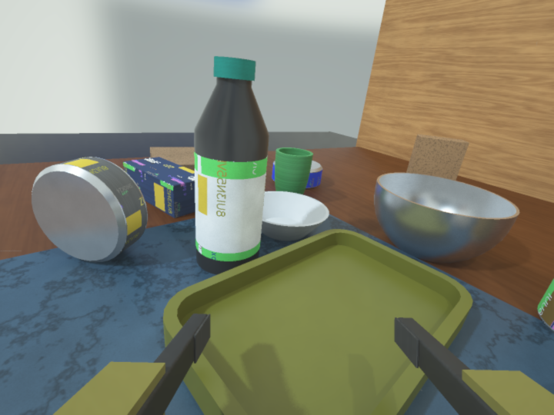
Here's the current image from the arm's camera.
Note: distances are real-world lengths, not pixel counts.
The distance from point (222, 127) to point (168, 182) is 15.4 centimetres.
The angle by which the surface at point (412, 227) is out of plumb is 13°.
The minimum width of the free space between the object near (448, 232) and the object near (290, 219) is 5.2 centimetres.
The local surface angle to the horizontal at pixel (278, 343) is 0°.
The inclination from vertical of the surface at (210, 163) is 0°.
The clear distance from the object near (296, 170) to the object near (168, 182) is 8.9 centimetres.
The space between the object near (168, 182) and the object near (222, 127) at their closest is 7.2 centimetres.
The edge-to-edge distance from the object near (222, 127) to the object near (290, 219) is 0.9 centimetres.
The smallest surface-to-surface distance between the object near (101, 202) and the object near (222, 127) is 4.1 centimetres.
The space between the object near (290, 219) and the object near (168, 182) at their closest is 5.5 centimetres.
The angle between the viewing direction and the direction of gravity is 67°.
